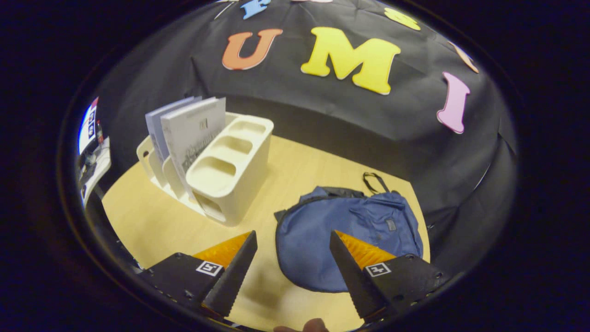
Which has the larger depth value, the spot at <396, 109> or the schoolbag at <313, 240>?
The spot at <396, 109>

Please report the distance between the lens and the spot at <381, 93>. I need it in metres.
~0.421 metres

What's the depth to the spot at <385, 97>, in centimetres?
~42.2 centimetres

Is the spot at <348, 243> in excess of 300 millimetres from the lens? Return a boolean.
False

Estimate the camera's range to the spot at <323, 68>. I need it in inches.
~17.7 inches

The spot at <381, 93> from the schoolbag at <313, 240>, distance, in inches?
~24.3 inches

